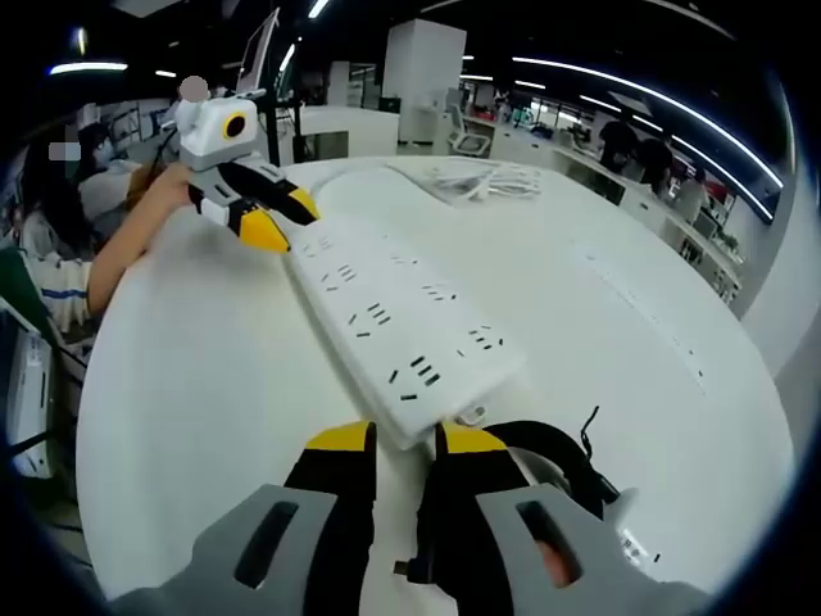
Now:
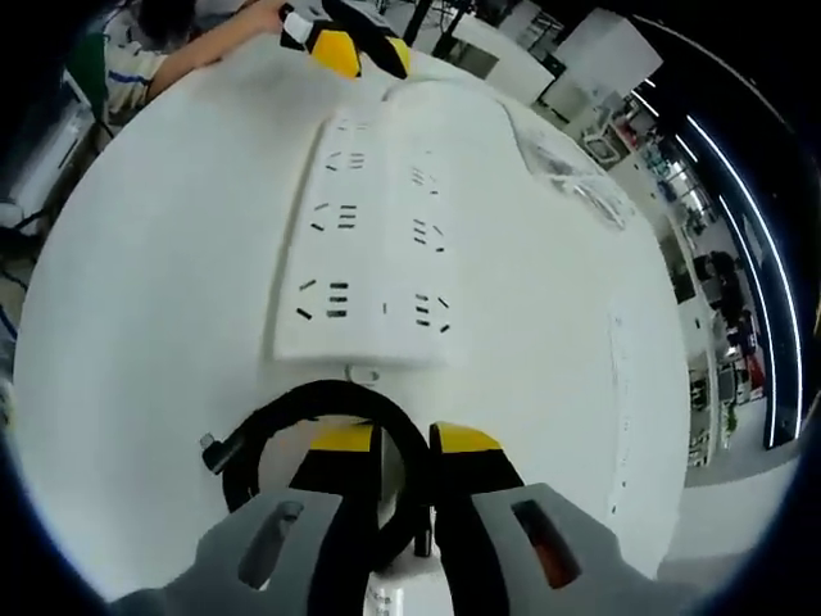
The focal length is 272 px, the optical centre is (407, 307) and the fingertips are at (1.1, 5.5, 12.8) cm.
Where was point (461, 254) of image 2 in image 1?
[465, 290]
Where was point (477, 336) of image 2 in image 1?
[521, 334]
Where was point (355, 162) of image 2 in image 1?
[346, 274]
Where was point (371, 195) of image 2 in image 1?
[380, 290]
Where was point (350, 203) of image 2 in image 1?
[372, 304]
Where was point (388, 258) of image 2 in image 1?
[430, 323]
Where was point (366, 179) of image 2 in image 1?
[365, 281]
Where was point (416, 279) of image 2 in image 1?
[458, 323]
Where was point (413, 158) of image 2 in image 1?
[379, 247]
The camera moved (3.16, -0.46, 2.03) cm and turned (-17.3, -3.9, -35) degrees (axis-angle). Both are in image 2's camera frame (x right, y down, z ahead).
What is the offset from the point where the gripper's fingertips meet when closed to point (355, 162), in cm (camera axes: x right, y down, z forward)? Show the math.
Same point in image 1: (346, 274)
Lens distortion: too large to triangulate
Depth ≈ 15.2 cm
Right of the camera ≈ -3.2 cm
Down from the camera ≈ -9.2 cm
Offset = (right, down, depth) − fingertips = (-3.2, -9.2, 15.2) − (1.1, 5.5, 12.8) = (-4.3, -14.7, 2.4) cm
Would the fingertips close on that exact spot? no
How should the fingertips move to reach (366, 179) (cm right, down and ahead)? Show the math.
Same point in image 1: (365, 281)
Lens distortion: too large to triangulate
Depth ≈ 14.9 cm
Right of the camera ≈ -2.5 cm
Down from the camera ≈ -7.7 cm
Offset = (right, down, depth) − fingertips = (-2.5, -7.7, 14.9) − (1.1, 5.5, 12.8) = (-3.6, -13.2, 2.1) cm
Would the fingertips close on that exact spot? no
